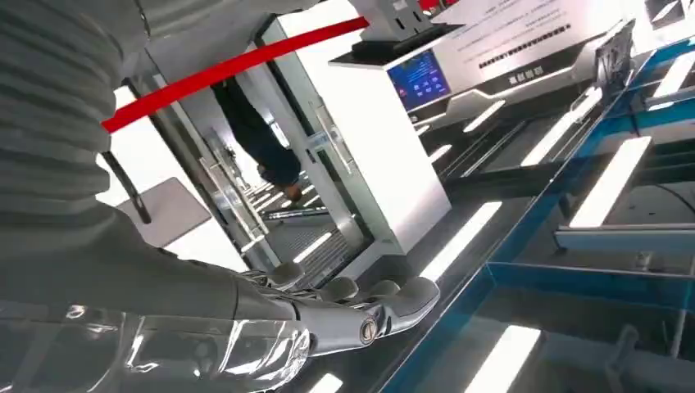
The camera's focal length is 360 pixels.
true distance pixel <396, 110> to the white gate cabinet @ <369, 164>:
0.7 meters
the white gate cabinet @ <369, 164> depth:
3.5 meters
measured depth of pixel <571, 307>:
2.2 meters
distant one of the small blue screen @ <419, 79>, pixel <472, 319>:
the small blue screen @ <419, 79>
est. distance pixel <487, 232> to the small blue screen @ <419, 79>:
4.1 meters
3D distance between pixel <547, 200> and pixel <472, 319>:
1.3 meters
